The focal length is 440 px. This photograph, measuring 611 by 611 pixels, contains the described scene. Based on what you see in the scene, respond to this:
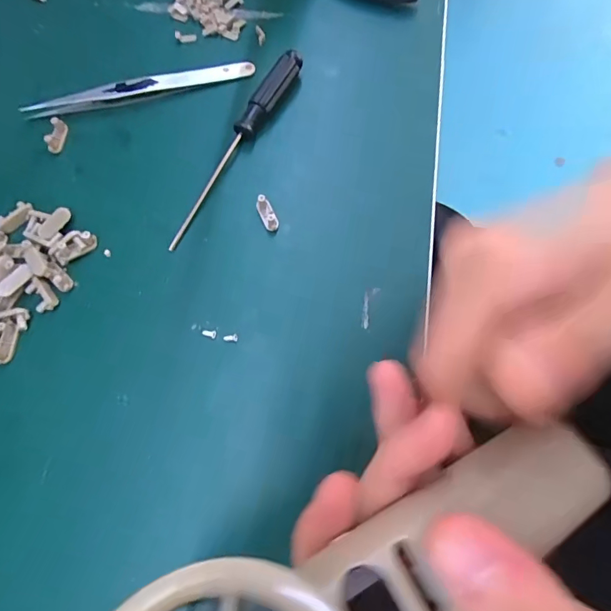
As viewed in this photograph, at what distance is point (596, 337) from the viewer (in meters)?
0.123

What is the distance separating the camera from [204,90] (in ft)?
0.833

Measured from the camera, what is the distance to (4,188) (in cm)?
23.4

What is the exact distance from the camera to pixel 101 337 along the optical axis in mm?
216

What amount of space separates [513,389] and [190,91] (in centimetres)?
23.5

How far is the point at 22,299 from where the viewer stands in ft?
0.696

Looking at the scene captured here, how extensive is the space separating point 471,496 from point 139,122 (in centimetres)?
24.6

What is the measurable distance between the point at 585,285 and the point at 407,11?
9.06 inches

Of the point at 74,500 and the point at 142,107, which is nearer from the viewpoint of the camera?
the point at 74,500

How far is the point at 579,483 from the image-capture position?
0.140m

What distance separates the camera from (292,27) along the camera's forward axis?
0.270 metres

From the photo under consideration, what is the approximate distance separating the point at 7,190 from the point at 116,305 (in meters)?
0.089

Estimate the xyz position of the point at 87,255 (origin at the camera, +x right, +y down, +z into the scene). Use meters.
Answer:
(-0.110, -0.025, 0.222)

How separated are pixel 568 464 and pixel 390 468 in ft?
0.203

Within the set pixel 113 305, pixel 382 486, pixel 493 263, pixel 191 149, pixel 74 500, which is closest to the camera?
pixel 382 486

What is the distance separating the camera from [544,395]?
11.3 centimetres

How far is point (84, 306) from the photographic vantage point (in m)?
0.217

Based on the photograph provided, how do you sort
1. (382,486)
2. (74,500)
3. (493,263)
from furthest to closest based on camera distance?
(74,500)
(493,263)
(382,486)

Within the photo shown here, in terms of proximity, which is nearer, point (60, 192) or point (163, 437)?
point (163, 437)

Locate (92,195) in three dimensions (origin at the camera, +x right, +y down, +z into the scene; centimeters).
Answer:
(-11.3, -5.8, 23.2)

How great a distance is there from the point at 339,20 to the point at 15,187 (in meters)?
0.215

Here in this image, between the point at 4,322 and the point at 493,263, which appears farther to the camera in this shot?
the point at 4,322

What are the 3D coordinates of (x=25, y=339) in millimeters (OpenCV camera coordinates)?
(-133, 16, 208)
